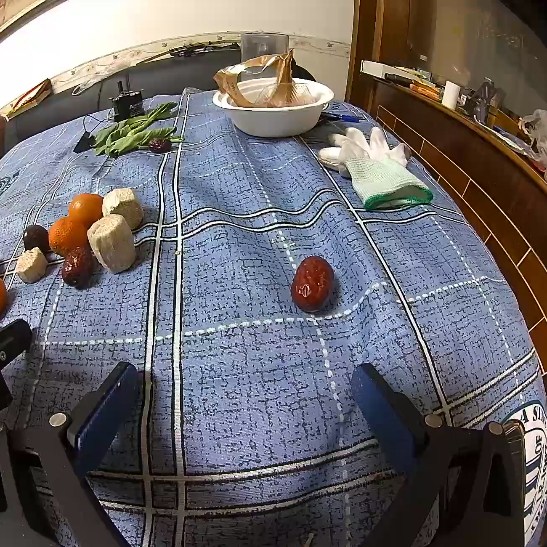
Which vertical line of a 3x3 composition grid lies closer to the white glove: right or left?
right
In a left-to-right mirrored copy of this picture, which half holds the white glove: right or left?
left
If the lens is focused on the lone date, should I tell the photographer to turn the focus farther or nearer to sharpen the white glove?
farther
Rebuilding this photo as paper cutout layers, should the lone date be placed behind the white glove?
no
